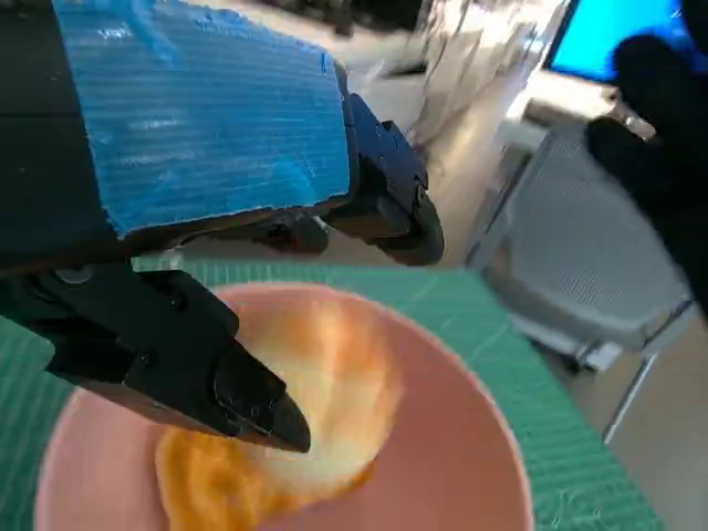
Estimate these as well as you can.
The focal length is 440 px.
Distance, the spot at pixel column 374, row 498 to the spot at pixel column 533, row 209 (centimetres)? Answer in a sentence. The distance from the spot at pixel column 374, row 498 to the spot at pixel column 533, row 209 is 79.9 centimeters.
Is it the spot at pixel column 160, row 430 or the spot at pixel column 533, row 209 that's closer to the camera? Answer in a sentence. Between the spot at pixel column 160, row 430 and the spot at pixel column 533, row 209, the lens is nearest to the spot at pixel column 160, row 430.
Give me the depth of the spot at pixel column 205, row 480. I need it in centimetres. Answer in a sentence. The distance from the camera to the spot at pixel column 205, row 480 is 18.8 centimeters.
Need the closer of the spot at pixel column 635, row 346 and the spot at pixel column 276, row 511 to the camera. Answer in a sentence. Between the spot at pixel column 635, row 346 and the spot at pixel column 276, row 511, the lens is nearest to the spot at pixel column 276, row 511.
From the camera's point of view, is the spot at pixel column 590, row 200 or the spot at pixel column 374, row 498 farther away? Answer in a sentence. Comparing the spot at pixel column 590, row 200 and the spot at pixel column 374, row 498, the more distant object is the spot at pixel column 590, row 200.
distance from the spot at pixel column 276, row 511 to the spot at pixel column 590, row 200 (centimetres)? Answer in a sentence. The segment joining the spot at pixel column 276, row 511 and the spot at pixel column 590, row 200 has a length of 87.3 centimeters.
